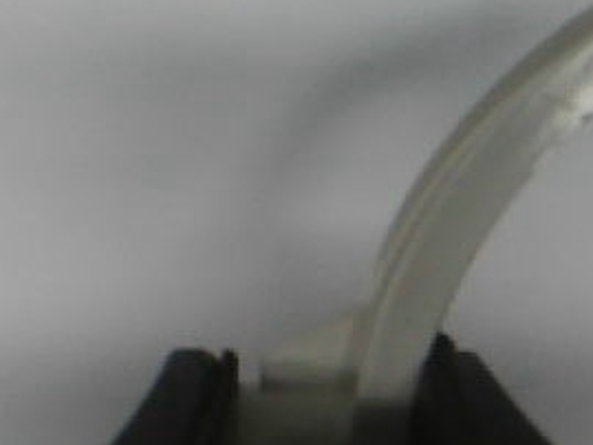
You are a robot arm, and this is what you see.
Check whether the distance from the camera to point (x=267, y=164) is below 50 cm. yep
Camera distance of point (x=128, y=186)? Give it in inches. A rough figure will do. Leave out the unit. 9
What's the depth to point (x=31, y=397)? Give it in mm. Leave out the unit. 219
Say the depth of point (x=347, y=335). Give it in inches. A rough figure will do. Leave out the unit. 5
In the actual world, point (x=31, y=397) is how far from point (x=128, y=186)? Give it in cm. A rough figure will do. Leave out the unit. 5
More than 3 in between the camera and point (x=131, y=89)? yep
